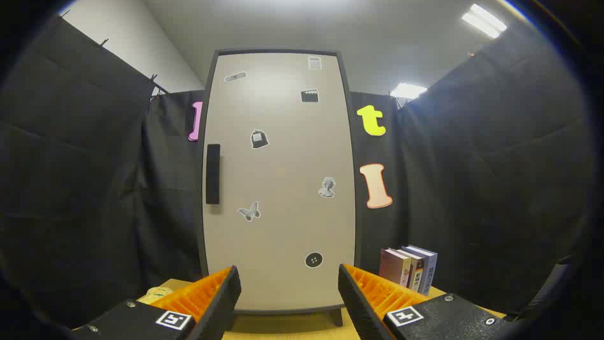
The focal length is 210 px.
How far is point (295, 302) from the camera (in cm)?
41.5
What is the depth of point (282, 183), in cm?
44.6
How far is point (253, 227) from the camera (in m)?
0.429
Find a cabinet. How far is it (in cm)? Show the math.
Pixel: (279, 185)
Endpoints: (203, 187), (354, 186)
Span in the image = sqrt((354 - 203)**2 + (187 - 186)**2) = 151 px
Real span ~ 33.0 cm
Depth = focal length * real span / span in the image = 210 * 33.0 / 151 = 45.9 cm
